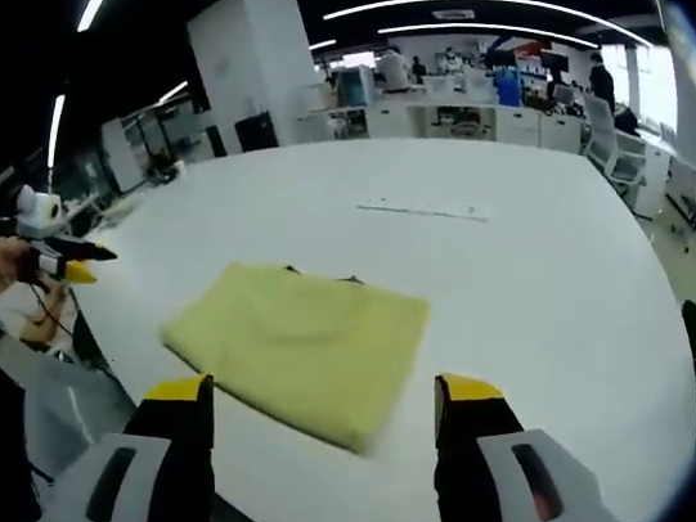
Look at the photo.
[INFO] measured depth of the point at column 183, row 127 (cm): 480
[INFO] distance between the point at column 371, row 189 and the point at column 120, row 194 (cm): 667
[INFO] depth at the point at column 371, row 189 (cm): 67
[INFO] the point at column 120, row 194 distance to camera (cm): 453
